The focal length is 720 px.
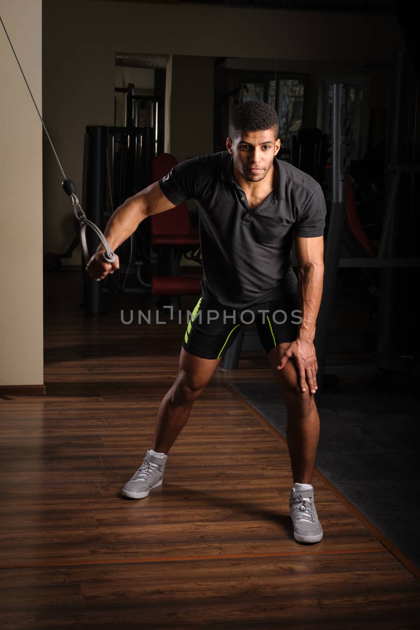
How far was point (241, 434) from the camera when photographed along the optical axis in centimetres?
322

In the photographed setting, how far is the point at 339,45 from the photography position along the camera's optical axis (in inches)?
356

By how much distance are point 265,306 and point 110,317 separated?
13.0ft

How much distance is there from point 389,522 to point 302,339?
70 centimetres

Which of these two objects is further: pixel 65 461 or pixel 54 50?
pixel 54 50

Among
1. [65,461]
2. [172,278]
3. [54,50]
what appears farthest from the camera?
[54,50]

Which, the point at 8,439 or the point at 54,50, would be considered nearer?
the point at 8,439

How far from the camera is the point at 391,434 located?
10.7 ft

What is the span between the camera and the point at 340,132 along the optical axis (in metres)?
3.37

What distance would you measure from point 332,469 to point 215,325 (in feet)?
3.07

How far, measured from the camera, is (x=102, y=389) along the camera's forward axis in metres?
3.93

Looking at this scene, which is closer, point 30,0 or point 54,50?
point 30,0

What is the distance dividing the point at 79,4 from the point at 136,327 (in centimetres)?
497

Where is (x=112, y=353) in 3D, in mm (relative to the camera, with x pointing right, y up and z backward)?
(-654, -260, -4785)

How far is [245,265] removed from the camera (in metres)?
2.18

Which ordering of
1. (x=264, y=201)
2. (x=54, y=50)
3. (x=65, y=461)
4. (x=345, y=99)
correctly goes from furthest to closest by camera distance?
(x=54, y=50) → (x=345, y=99) → (x=65, y=461) → (x=264, y=201)

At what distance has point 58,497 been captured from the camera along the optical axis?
247cm

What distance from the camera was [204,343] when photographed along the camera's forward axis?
2270 millimetres

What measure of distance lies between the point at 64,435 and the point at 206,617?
152 cm

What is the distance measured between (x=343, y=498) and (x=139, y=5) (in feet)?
25.1

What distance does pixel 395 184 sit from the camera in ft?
12.5

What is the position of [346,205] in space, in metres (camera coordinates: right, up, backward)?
(0.67, 0.54, -3.50)

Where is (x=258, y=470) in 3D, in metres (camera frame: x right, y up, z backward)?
(0.19, -0.61, -2.79)
